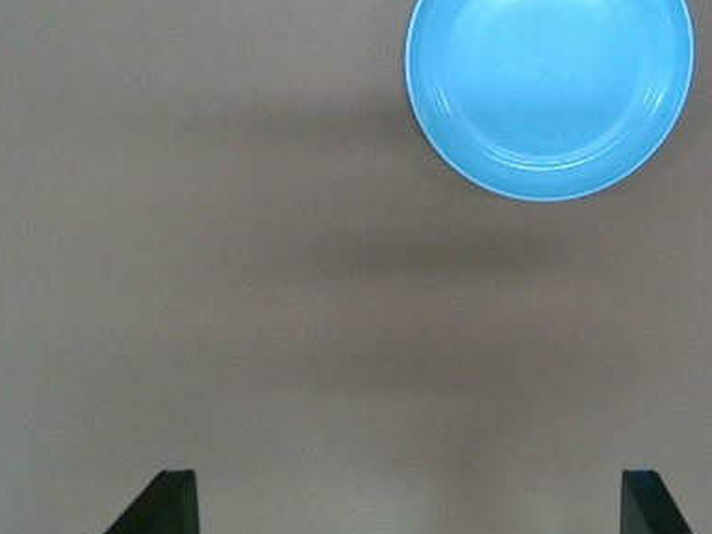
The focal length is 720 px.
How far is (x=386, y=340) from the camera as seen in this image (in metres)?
0.60

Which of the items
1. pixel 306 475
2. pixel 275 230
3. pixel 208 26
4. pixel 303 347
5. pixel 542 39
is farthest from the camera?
pixel 306 475

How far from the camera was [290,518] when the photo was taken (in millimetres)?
681

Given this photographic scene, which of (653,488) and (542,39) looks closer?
(653,488)

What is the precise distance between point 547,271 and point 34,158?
1.312ft

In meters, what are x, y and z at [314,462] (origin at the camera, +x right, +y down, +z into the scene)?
(-0.034, 0.170, 0.653)

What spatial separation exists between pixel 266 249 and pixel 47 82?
197 millimetres

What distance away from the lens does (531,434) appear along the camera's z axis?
0.62m

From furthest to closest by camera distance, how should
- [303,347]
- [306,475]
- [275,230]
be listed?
[306,475]
[303,347]
[275,230]

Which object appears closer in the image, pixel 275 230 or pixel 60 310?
pixel 275 230

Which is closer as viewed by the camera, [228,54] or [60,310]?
[228,54]

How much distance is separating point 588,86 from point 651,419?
0.968 feet

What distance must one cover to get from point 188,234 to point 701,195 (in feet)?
1.30

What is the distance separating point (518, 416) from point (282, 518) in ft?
0.78

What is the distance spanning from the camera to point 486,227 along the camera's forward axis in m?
0.55

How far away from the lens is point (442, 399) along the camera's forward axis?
0.61 meters

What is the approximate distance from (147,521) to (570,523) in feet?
1.95

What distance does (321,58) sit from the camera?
0.51 metres

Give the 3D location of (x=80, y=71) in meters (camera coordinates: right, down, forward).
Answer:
(-0.196, -0.142, 0.538)

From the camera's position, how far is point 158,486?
0.494 ft

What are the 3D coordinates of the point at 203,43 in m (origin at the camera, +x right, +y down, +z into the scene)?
(-0.107, -0.159, 0.518)

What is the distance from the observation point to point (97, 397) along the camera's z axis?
25.63 inches

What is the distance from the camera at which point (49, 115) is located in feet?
1.82
